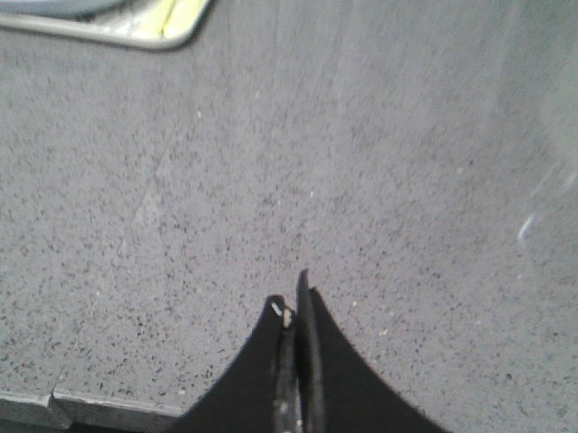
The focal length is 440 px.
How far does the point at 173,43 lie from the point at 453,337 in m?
0.347

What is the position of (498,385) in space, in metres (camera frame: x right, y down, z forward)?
(0.112, 0.094, 0.236)

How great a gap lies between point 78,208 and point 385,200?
20.9 centimetres

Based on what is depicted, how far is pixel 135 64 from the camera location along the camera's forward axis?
40.8cm

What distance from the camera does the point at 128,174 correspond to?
0.317 m

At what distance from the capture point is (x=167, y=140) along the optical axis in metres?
0.344

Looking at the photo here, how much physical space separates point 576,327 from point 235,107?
28.8 cm

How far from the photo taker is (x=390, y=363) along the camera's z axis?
239 millimetres

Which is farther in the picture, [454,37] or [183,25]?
[454,37]

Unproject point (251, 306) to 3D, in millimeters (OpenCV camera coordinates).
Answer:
(-20, 57, 255)

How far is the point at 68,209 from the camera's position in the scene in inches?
11.47

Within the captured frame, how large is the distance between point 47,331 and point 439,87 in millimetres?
375

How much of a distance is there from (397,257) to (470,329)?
0.059 m

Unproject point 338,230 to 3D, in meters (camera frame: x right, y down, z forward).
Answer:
(0.035, 0.016, 0.298)

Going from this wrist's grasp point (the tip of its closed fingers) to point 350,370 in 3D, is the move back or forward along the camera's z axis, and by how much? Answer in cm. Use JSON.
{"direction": "back", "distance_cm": 3.9}

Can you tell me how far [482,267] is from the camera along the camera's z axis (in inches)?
11.29

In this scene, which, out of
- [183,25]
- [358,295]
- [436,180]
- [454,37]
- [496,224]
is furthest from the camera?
[454,37]

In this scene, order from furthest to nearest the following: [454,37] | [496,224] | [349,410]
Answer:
[454,37] → [496,224] → [349,410]

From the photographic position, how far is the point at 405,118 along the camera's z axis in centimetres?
38.8

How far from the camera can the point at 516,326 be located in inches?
10.25

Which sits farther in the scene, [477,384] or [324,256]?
[324,256]

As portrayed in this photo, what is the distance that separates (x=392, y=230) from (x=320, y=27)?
0.282m

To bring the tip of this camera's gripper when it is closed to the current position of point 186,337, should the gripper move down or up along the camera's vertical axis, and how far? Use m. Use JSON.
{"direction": "down", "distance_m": 0.039}

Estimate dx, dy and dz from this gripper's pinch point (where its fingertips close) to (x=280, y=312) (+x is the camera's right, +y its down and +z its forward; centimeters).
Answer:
(-0.4, -0.8, -1.5)

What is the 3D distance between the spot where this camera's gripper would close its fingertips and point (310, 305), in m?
0.016

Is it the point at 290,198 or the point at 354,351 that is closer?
the point at 354,351

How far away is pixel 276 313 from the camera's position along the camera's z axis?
0.329ft
